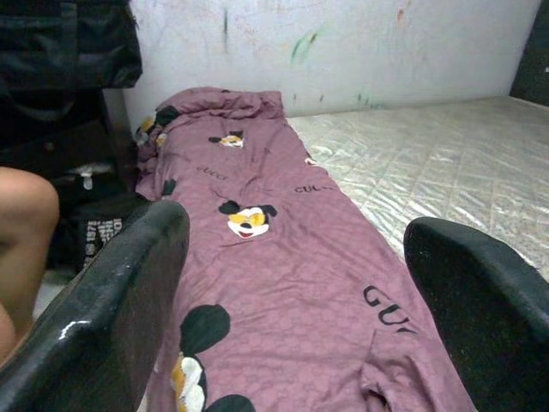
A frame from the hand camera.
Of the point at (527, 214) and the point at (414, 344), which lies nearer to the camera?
That's the point at (414, 344).
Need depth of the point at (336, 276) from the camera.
The depth is 0.638 metres.
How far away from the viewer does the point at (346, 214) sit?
Somewhere near 0.811 metres.
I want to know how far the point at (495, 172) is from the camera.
Close to 1.037 metres.
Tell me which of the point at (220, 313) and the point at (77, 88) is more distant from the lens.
The more distant is the point at (77, 88).
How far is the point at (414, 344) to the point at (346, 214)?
Around 0.402 metres.
